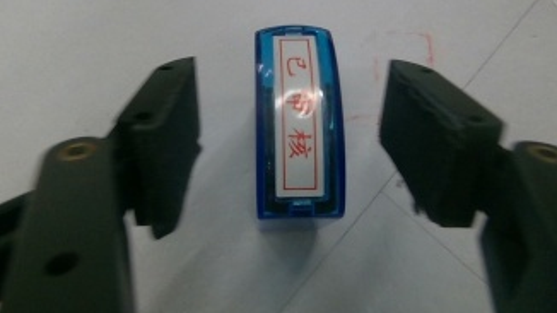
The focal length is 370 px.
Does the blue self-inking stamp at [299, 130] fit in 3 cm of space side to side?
Yes.
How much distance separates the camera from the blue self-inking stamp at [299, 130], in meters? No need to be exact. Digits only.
0.08
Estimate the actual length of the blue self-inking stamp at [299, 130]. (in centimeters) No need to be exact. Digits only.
4
